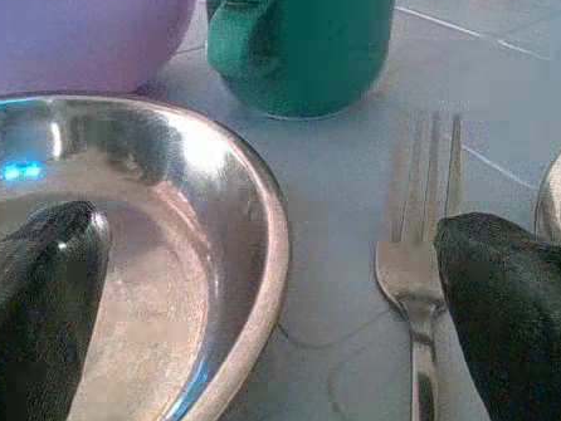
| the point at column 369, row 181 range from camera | 0.18 meters. |
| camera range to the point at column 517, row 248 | 0.08 meters. |
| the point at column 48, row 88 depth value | 0.18 meters. |
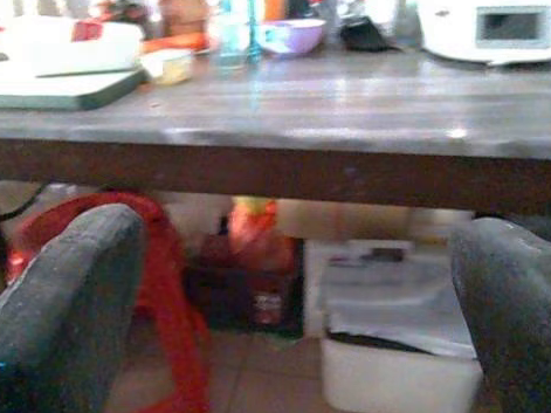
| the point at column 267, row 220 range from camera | 1.17 meters. |
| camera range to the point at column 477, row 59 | 0.80 meters. |
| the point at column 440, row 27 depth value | 0.82 meters. |
